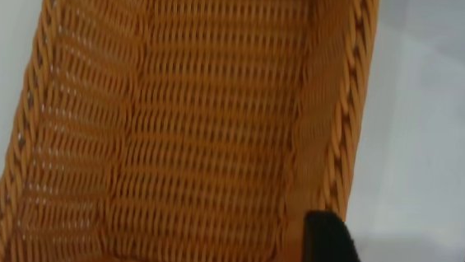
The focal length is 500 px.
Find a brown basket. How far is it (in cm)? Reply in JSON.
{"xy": [203, 128], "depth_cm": 37.4}
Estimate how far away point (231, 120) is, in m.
0.373
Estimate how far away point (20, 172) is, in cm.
29.1
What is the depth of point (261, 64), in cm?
37.5
